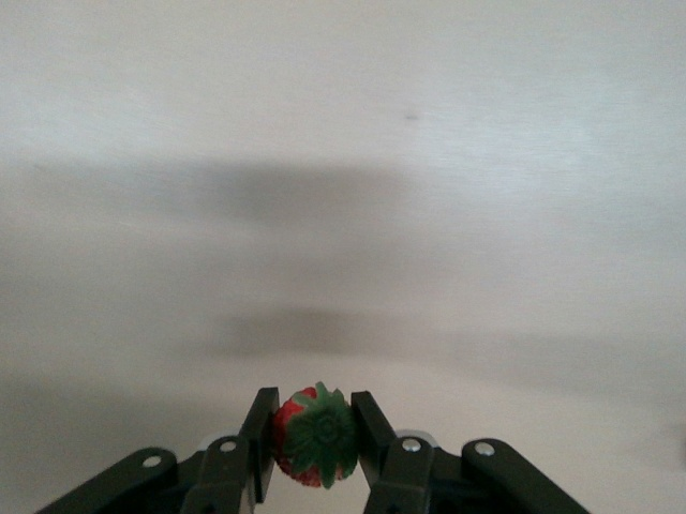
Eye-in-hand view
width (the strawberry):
2.8 centimetres
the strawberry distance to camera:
13.3 centimetres
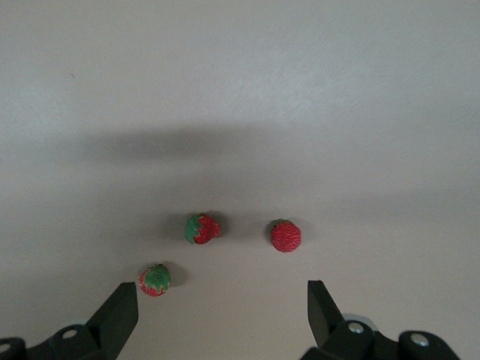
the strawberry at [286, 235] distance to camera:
29.0 centimetres
